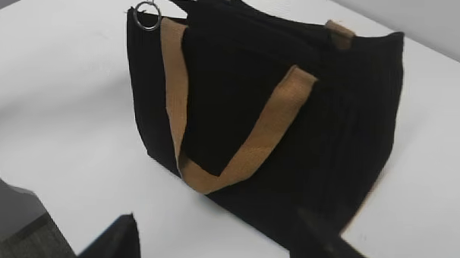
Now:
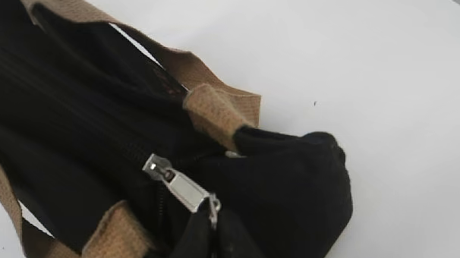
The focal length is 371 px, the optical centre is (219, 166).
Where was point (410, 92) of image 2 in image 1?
[418, 99]
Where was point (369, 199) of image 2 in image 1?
[398, 157]
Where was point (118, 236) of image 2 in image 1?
[298, 78]
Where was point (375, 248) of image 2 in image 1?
[405, 186]
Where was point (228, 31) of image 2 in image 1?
hidden
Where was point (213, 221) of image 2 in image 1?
on the gripper
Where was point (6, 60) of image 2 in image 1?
[231, 8]
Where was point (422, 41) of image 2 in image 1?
[422, 72]
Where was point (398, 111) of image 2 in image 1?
[411, 109]
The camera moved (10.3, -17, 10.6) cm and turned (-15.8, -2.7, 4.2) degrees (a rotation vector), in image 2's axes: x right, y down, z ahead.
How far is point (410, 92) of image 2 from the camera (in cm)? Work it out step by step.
Same point in image 1: (418, 99)
Lens distortion: small
Without the rotation = (418, 99) rotated by (15.8, 2.7, -4.2) degrees = (453, -37)
Shift in y = -37 − 92 = -129 px
Pixels from centre = -37 − 166 = -203 px
Depth = (focal length × move down − pixels from centre × move ahead) / shift = (371 × (-17) − (-203) × 10.6) / (-129) = (-6307 − (-2151.8)) / (-129) = -4155.2 / (-129) = 32.2 cm
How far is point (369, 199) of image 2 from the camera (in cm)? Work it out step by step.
Same point in image 1: (398, 157)
Lens distortion: small
Without the rotation = (398, 157) rotated by (15.8, 2.7, -4.2) degrees = (425, 34)
Shift in y = 34 − 199 = -165 px
Pixels from centre = 34 − 166 = -132 px
Depth = (focal length × move down − pixels from centre × move ahead) / shift = (371 × (-17) − (-132) × 10.6) / (-165) = (-6307 − (-1399.2)) / (-165) = -4907.8 / (-165) = 29.7 cm
